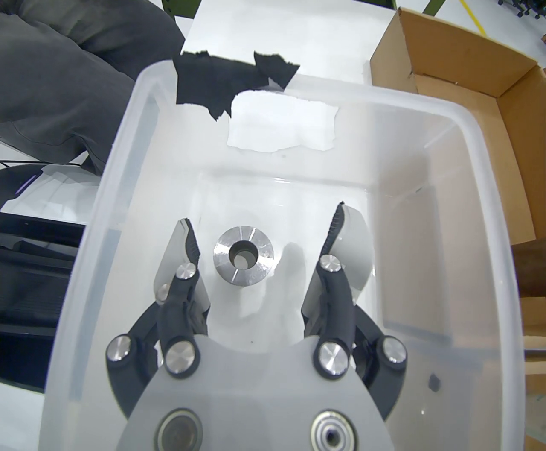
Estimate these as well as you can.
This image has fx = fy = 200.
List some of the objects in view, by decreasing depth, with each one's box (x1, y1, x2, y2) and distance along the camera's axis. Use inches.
- clear plastic bin: [40, 62, 524, 451]; 5.8 in
- black tape: [173, 52, 299, 120]; 4.5 in

